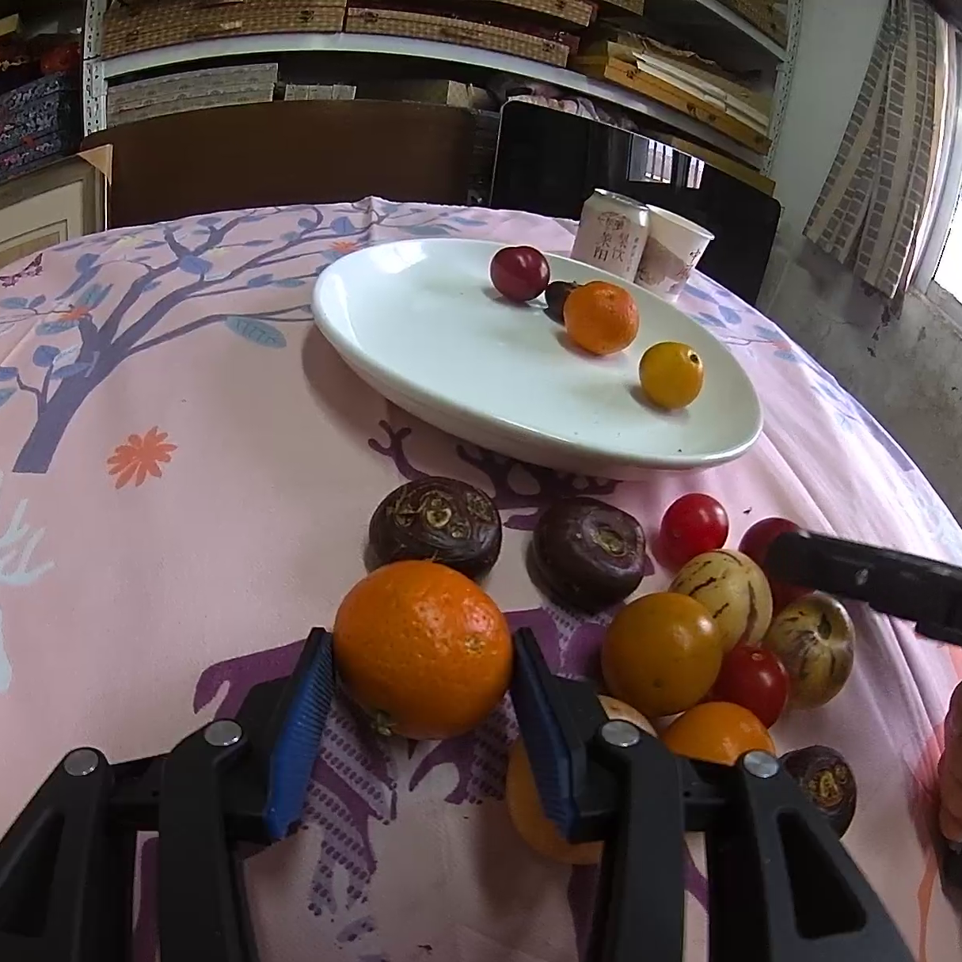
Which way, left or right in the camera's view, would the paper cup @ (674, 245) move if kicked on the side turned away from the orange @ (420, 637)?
left

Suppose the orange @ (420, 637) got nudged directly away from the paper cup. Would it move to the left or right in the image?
left

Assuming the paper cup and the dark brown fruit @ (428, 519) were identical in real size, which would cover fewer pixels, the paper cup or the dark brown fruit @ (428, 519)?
the paper cup

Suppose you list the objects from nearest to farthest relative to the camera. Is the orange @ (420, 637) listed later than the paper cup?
no

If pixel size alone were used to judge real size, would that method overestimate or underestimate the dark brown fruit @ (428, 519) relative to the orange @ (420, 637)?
underestimate

